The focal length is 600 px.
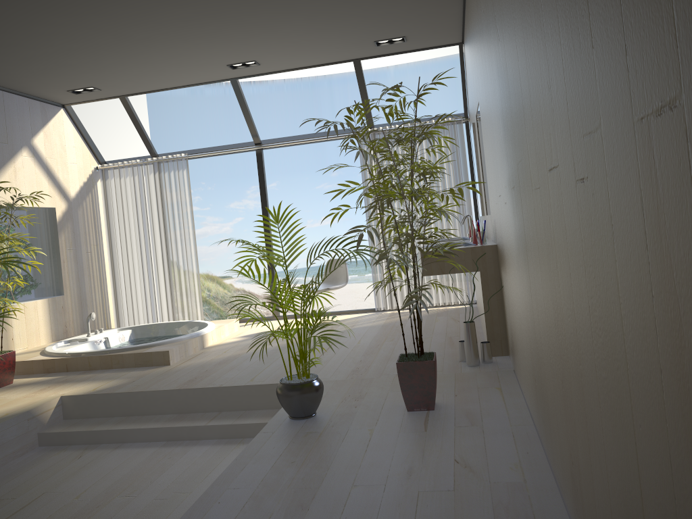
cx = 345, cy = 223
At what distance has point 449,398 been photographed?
3.30 meters

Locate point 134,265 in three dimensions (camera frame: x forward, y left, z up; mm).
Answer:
(7326, 2594, -518)

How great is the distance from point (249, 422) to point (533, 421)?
5.95 ft

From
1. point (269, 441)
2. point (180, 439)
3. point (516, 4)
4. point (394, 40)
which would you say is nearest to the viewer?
point (516, 4)

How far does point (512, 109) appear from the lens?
2322 mm

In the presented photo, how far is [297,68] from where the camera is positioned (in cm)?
638

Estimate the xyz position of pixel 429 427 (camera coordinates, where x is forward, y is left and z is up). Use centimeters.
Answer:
(287, -40, -98)

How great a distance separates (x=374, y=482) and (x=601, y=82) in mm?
1839

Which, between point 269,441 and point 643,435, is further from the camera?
point 269,441

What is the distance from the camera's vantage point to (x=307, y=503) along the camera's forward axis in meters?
2.20

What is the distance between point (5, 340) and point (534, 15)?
578cm

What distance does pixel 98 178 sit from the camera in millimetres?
7445

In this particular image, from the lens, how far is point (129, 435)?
3934 mm

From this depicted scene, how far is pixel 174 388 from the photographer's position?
4189mm

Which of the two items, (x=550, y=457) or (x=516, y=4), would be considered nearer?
(x=516, y=4)

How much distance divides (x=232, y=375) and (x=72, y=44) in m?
3.04

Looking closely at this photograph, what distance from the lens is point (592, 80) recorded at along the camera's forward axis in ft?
3.42

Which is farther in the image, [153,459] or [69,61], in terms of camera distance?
[69,61]

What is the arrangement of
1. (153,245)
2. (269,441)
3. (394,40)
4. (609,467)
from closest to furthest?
1. (609,467)
2. (269,441)
3. (394,40)
4. (153,245)

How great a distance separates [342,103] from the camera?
17373 millimetres

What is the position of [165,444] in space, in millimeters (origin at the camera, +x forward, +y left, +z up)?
(3834, 1154, -1414)

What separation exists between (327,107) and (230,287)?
5876 millimetres

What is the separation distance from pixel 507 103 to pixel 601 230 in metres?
1.50
